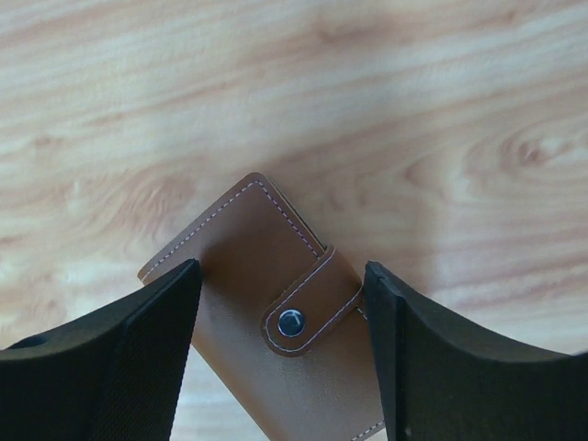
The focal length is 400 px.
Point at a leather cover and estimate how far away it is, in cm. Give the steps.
Location: (300, 380)
Opposite edges: (220, 378), (353, 269)
Size in the image = sqrt((353 - 220)^2 + (378 - 269)^2) = 172 px
Real size: about 6.7 cm
Distance from the camera = focal length * real size / size in the image = 400 * 6.7 / 172 = 15.6 cm
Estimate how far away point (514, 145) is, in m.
0.155
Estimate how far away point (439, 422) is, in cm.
7.1
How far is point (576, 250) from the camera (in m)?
0.155
